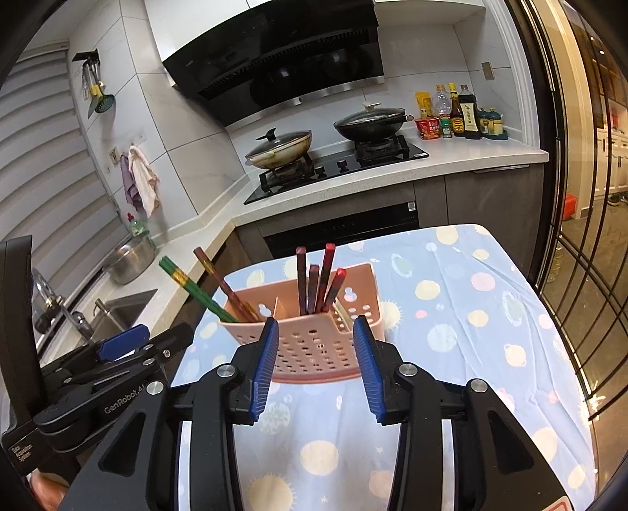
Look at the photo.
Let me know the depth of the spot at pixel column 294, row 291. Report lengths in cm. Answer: 30.1
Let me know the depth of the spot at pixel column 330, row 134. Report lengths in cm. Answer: 118.6
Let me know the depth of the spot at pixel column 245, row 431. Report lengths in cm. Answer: 28.1
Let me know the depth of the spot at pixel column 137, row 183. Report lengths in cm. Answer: 75.5
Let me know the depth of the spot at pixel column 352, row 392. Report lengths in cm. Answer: 29.4
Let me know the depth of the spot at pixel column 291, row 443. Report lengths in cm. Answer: 25.3
